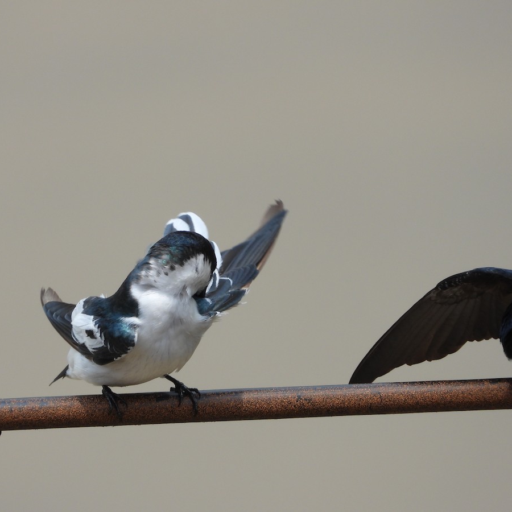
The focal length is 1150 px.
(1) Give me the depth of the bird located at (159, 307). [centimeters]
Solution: 53.7 cm.
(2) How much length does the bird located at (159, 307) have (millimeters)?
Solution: 138 mm.
